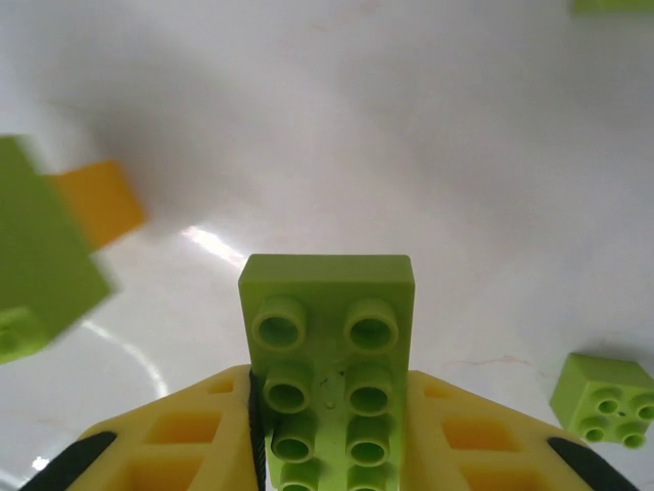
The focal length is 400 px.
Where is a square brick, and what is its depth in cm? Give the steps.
Position in the image: (603, 398)
Edges: (597, 442), (610, 360)
Size in the image = √((610 - 597)² + (442 - 360)²) = 83 px
Real size ≈ 3.6 cm
Distance from the camera = focal length · real size / size in the image = 400 · 3.6 / 83 = 17.3 cm
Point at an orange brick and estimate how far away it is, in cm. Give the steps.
Position in the image: (98, 205)
Edges: (85, 168), (123, 234)
Size in the image = √((123 - 85)² + (234 - 168)²) = 76 px
Real size ≈ 3.0 cm
Distance from the camera = focal length · real size / size in the image = 400 · 3.0 / 76 = 15.8 cm
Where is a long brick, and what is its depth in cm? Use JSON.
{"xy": [327, 318], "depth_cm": 7.5}
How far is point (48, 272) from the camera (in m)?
0.126
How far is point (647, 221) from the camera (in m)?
0.160
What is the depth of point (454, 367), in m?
0.196
